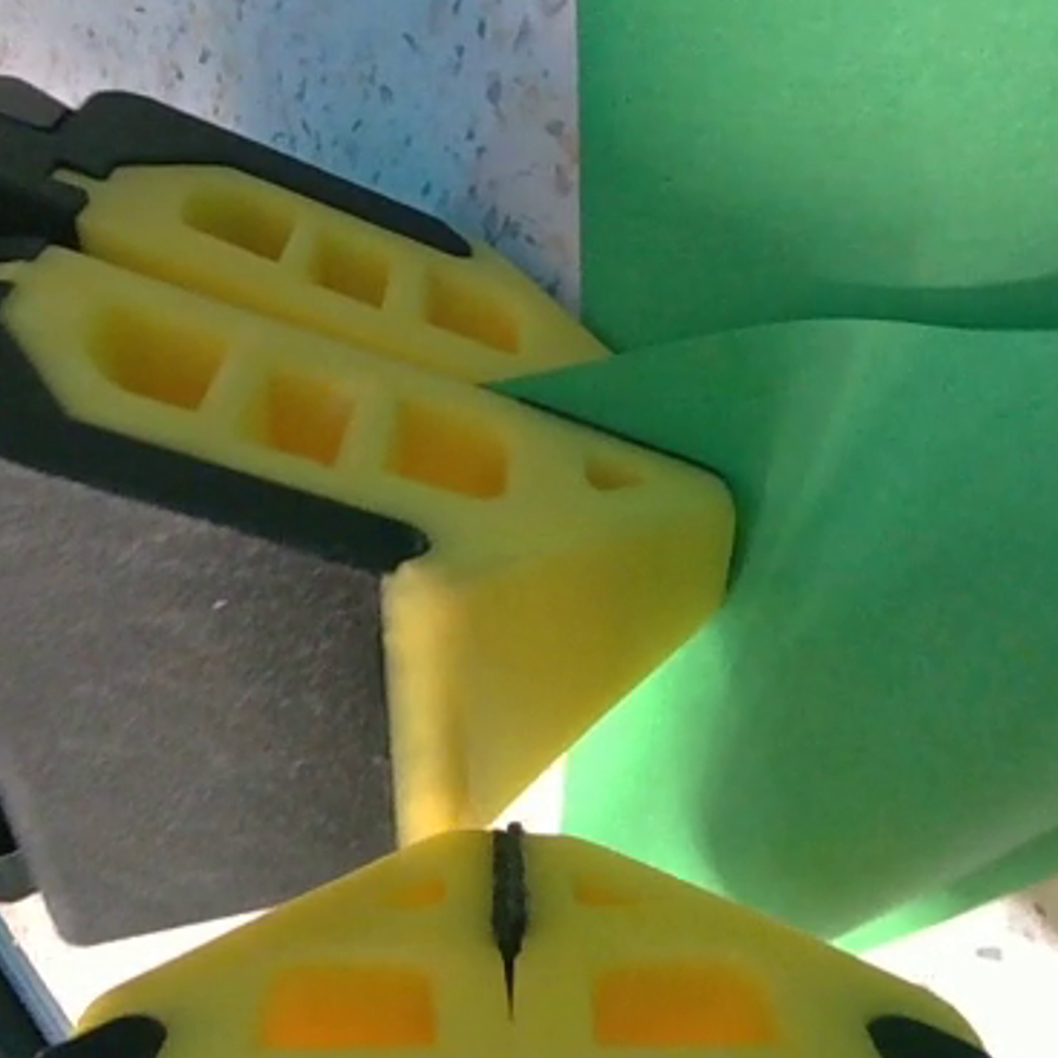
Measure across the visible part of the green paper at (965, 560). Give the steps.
True size ≈ 4.6 cm
Opposite edges: (965, 332), (965, 886)
Apparent size = 886 - 332 = 554 px
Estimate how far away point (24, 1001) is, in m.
0.344
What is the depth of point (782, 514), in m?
0.098
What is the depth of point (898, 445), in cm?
8.8
